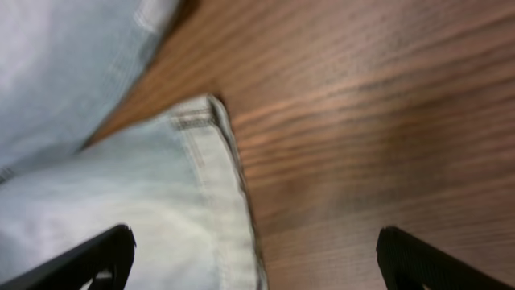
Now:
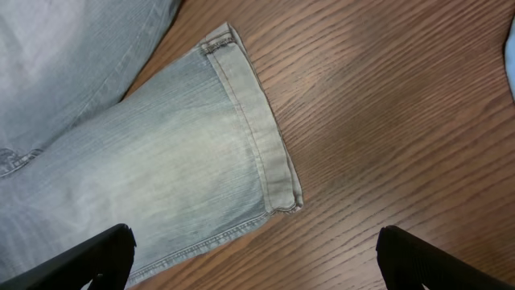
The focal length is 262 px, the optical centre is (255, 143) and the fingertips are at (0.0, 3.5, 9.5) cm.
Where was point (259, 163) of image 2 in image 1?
[225, 274]
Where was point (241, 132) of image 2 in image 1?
[210, 231]
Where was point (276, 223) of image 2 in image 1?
out of view
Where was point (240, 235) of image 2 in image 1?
out of view
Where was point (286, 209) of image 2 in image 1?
out of view
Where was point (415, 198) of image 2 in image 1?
out of view
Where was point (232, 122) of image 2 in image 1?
[201, 216]
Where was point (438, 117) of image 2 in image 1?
out of view
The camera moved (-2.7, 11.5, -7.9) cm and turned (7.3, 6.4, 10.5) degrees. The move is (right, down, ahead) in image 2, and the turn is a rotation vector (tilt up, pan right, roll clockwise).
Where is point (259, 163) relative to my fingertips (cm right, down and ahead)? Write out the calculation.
Same point in image 1: (225, 274)
Lens distortion: small
Without the rotation = (225, 274) rotated by (-7.3, -6.4, -10.5) degrees = (222, 328)
Disparity in y = 328 − 163 = 165 px
Pixels from centre = 328 − 143 = 185 px
Depth = (focal length × move down − pixels from centre × move ahead) ÷ disparity = (262 × 11.5 − 185 × (-7.9)) ÷ 165 = (3013 − (-1461.5)) ÷ 165 = 4474.5 ÷ 165 = 27.1 cm
Right of the camera = (x − centre x) × depth ÷ focal length = (259 − 255) × 27.1 ÷ 262 = 0.4 cm
Down from the camera = (y − centre y) × depth ÷ focal length = (163 − 143) × 27.1 ÷ 262 = 2.1 cm
Offset = (right, down, depth) − fingertips = (0.4, 2.1, 27.1) − (0.0, 3.5, 9.5) = (0.4, -1.4, 17.6) cm
Between the fingers? no
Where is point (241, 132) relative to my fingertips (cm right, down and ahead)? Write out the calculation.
Same point in image 1: (210, 231)
Lens distortion: small
Without the rotation = (210, 231) rotated by (-7.3, -6.4, -10.5) degrees = (197, 283)
Disparity in y = 283 − 132 = 151 px
Pixels from centre = 283 − 143 = 140 px
Depth = (focal length × move down − pixels from centre × move ahead) ÷ disparity = (262 × 11.5 − 140 × (-7.9)) ÷ 151 = (3013 − (-1106)) ÷ 151 = 4119 ÷ 151 = 27.3 cm
Right of the camera = (x − centre x) × depth ÷ focal length = (241 − 255) × 27.3 ÷ 262 = -1.5 cm
Down from the camera = (y − centre y) × depth ÷ focal length = (132 − 143) × 27.3 ÷ 262 = -1.1 cm
Offset = (right, down, depth) − fingertips = (-1.5, -1.1, 27.3) − (0.0, 3.5, 9.5) = (-1.5, -4.6, 17.8) cm
Between the fingers? no
